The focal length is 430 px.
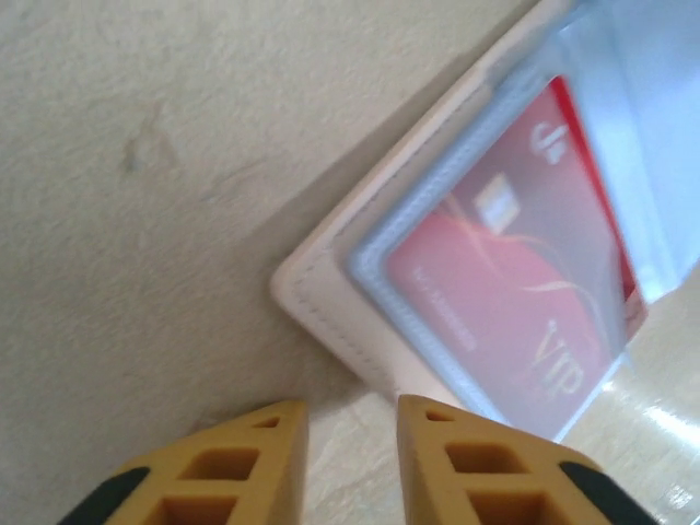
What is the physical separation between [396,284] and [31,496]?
75 mm

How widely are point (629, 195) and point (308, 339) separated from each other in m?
0.092

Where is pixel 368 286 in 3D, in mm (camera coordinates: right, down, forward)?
(4, 5, 85)

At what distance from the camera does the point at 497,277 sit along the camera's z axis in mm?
95

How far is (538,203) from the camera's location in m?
0.098

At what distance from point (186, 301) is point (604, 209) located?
0.102 metres

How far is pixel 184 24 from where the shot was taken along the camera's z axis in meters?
0.061

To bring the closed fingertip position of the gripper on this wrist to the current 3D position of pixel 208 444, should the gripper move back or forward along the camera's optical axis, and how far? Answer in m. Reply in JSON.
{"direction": "back", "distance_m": 0.022}

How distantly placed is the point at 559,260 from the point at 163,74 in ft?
0.303

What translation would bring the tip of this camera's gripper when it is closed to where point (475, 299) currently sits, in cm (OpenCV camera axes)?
(2.8, -2.6, 0.0)

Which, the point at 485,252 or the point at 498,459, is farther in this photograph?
the point at 485,252

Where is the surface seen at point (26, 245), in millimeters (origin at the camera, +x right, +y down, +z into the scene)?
(-46, -2, 61)

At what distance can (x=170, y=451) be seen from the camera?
0.229ft

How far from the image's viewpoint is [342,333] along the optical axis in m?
0.087

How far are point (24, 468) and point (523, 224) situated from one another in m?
0.108

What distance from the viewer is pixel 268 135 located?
7.1 centimetres

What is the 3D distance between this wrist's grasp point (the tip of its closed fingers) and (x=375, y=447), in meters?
0.021

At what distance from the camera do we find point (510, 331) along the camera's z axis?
100mm

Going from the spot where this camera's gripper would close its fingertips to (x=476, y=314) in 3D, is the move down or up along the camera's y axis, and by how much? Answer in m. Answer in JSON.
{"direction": "up", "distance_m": 0.022}

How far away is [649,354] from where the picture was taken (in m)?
0.159

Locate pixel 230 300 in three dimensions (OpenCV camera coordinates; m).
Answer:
(-0.021, 0.007, 0.078)

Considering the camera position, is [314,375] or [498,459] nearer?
[498,459]

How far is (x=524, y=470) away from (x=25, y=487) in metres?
0.082

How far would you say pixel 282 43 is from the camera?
6.8cm
